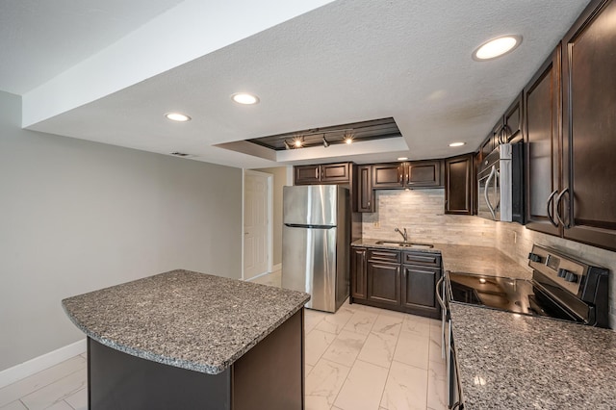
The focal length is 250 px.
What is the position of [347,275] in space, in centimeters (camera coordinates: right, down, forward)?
(60, 107, 377)

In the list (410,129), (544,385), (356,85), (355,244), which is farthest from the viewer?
(355,244)

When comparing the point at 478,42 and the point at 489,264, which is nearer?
the point at 478,42

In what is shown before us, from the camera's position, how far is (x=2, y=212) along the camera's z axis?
205 centimetres

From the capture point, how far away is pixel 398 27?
90 cm

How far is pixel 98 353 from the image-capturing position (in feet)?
4.71

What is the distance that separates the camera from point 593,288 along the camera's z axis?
117 cm

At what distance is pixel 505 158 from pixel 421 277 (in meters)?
2.27

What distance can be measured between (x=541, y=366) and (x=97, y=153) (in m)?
3.71

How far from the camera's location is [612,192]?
2.32ft

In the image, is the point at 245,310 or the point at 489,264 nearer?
the point at 245,310

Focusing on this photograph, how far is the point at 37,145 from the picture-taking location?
2230mm

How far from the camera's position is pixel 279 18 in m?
0.87

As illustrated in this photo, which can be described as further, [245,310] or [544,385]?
[245,310]

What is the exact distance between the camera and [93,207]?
2613 millimetres

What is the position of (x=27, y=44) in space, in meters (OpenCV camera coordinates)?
(-1.60, -0.91, 1.42)

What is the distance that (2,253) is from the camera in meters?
2.06

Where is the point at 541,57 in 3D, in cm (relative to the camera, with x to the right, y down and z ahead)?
(101, -64, 108)

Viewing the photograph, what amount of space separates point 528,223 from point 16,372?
393 cm

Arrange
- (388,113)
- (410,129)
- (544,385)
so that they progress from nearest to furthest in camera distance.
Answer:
(544,385)
(388,113)
(410,129)

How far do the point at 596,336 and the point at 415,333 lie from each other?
78.2 inches

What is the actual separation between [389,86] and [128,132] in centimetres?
225

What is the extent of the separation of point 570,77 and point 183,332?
1862 millimetres
